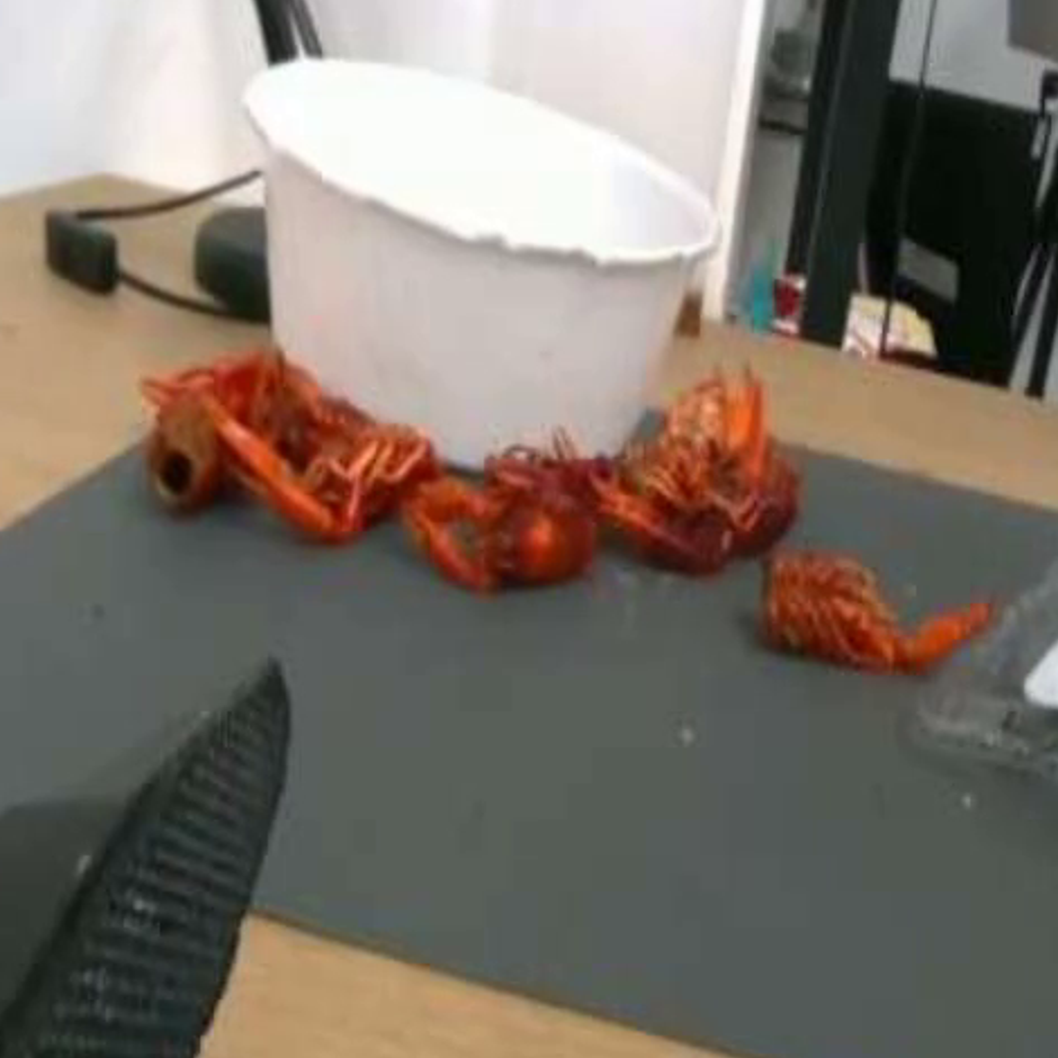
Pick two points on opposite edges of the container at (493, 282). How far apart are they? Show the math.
Real size ≈ 17.9 cm
Opposite edges: (267, 190), (663, 352)
Size in the image = √((663 - 267)² + (352 - 190)²) = 428 px
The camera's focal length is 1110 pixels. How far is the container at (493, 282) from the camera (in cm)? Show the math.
Depth = focal length × real size / size in the image = 1110 × 17.9 / 428 = 46.4 cm
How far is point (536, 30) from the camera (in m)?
0.764
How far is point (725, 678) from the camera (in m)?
0.391
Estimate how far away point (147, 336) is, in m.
0.576
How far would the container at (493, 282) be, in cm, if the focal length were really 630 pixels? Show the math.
Depth = focal length × real size / size in the image = 630 × 17.9 / 428 = 26.3 cm
